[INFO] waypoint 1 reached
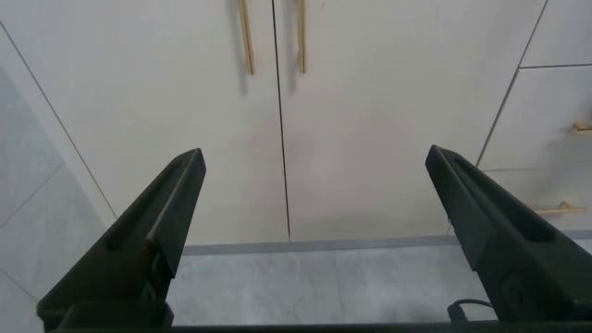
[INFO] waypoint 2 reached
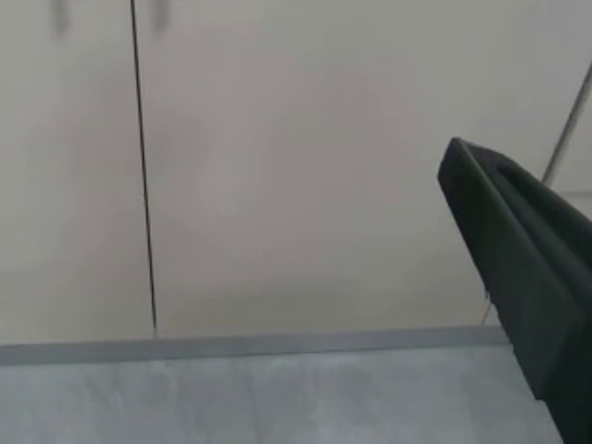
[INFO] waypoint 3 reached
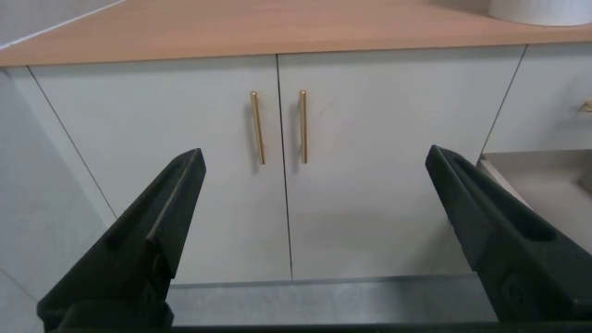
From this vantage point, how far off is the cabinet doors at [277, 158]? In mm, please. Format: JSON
{"answer_mm": 596}

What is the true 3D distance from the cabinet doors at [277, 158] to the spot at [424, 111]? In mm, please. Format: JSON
{"answer_mm": 284}

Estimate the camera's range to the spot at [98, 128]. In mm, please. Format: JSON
{"answer_mm": 546}

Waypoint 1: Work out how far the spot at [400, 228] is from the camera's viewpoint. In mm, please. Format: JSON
{"answer_mm": 739}

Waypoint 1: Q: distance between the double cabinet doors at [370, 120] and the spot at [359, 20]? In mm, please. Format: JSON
{"answer_mm": 174}

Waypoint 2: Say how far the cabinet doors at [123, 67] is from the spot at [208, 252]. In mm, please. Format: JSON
{"answer_mm": 234}

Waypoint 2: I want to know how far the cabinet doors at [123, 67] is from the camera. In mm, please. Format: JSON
{"answer_mm": 509}

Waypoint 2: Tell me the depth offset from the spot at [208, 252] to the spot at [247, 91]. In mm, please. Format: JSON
{"answer_mm": -121}

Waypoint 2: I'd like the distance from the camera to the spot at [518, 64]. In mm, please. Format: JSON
{"answer_mm": 585}

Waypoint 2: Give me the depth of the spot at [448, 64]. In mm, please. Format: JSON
{"answer_mm": 571}

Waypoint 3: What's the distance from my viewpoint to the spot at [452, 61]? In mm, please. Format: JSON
{"answer_mm": 480}

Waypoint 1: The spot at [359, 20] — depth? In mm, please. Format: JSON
{"answer_mm": 444}

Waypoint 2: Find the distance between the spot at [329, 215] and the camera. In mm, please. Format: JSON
{"answer_mm": 666}

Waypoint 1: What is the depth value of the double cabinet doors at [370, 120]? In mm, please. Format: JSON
{"answer_mm": 551}

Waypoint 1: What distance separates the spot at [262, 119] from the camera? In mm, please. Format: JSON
{"answer_mm": 543}

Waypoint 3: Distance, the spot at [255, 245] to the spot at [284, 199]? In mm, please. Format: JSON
{"answer_mm": 180}

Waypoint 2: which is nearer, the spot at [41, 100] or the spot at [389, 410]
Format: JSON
{"answer": "spot at [41, 100]"}

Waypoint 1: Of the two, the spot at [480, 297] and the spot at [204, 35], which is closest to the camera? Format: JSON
{"answer": "spot at [204, 35]"}

